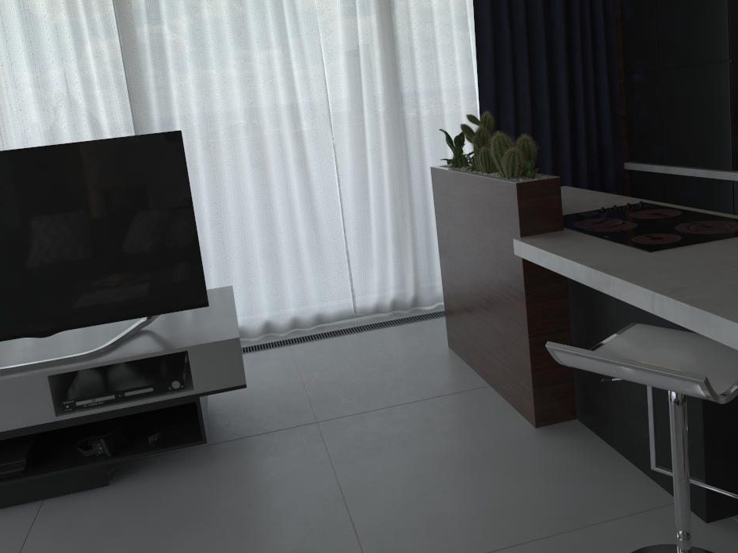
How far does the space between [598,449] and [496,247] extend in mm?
845

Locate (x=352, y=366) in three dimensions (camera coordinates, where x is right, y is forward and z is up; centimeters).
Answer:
(-8, 361, -46)

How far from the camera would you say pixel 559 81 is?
4.23 meters

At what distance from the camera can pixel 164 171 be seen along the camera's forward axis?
2640 mm

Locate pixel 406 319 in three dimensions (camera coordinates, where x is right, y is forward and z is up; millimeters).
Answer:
(231, 4236, -262)

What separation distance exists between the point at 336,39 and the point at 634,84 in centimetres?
186

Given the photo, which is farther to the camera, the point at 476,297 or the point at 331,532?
the point at 476,297

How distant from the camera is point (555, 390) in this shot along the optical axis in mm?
2719

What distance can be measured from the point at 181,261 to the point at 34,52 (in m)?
1.77

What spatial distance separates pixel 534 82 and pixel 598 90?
0.45 meters

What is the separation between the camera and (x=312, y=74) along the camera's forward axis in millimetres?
3980

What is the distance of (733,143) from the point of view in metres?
3.49

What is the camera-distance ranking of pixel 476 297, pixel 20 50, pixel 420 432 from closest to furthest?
pixel 420 432 → pixel 476 297 → pixel 20 50

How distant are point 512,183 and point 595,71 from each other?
2.25 metres

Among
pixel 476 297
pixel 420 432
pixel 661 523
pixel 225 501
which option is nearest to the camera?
pixel 661 523

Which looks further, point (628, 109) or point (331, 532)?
point (628, 109)

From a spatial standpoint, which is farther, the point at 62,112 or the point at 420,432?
the point at 62,112

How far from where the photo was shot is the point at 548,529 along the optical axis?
213 centimetres

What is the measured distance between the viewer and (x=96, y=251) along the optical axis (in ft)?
8.69

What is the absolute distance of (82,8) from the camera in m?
3.68

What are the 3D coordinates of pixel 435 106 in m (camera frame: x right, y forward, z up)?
(0.41, 4.13, 1.03)

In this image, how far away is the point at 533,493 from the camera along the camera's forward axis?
2.32 meters

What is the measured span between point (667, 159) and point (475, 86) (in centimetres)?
121
